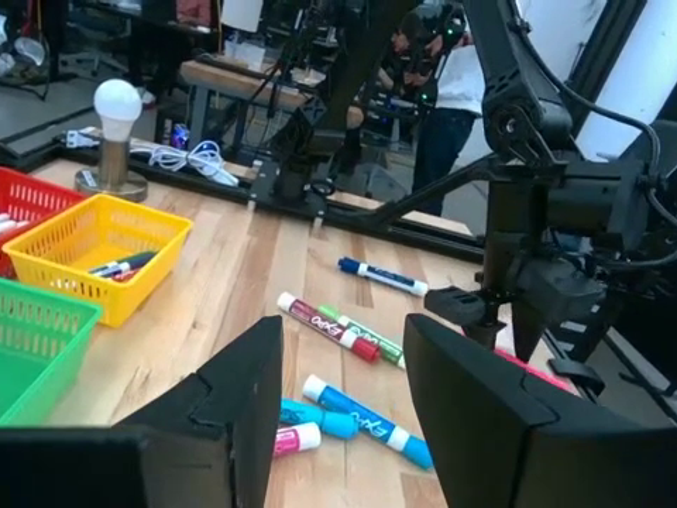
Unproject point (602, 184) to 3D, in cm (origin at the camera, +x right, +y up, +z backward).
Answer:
(20.5, 5.4, -36.9)

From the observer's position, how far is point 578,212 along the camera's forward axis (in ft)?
1.239

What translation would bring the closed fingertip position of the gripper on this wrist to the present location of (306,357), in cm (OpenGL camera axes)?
(-3.3, -7.9, -32.7)

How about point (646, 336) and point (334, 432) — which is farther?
point (646, 336)

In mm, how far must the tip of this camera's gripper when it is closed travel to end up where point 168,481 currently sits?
74

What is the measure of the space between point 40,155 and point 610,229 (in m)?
0.702

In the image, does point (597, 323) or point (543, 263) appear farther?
point (597, 323)

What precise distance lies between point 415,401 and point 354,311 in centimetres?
43.4

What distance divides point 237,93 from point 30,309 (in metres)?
1.714

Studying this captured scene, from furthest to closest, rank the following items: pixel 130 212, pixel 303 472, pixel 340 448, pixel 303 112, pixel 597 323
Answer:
pixel 597 323
pixel 303 112
pixel 130 212
pixel 340 448
pixel 303 472

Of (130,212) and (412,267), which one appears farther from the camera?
(412,267)

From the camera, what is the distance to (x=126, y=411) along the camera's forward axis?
1.058 ft

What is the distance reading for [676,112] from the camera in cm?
252.5

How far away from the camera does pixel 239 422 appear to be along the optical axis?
0.061 metres

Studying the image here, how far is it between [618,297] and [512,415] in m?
0.859

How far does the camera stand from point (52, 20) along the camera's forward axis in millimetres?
3537

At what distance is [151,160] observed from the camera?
28.27 inches

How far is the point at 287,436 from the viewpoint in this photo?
32.9cm

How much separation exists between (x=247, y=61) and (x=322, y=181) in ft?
5.155

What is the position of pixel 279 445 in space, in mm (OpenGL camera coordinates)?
(-42, -137, -324)

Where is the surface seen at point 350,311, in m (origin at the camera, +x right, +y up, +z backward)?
(0.013, -0.066, -0.530)

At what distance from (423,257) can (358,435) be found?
1.335ft

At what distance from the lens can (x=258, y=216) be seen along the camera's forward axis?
694mm

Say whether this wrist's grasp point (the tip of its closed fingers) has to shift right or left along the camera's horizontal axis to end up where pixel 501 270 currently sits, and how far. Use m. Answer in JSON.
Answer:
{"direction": "right", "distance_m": 0.146}

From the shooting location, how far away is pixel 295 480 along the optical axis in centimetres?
31.6

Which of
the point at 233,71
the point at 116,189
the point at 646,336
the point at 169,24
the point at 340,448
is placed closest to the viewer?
the point at 340,448

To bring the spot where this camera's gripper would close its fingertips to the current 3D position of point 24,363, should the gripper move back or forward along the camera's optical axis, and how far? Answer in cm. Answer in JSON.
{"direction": "forward", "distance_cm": 21.7}
